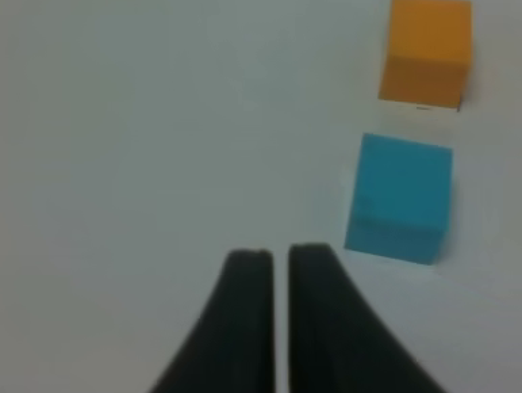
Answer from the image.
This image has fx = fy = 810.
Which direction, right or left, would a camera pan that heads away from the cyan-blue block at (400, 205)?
left
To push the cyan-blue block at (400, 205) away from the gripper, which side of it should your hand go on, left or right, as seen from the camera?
left
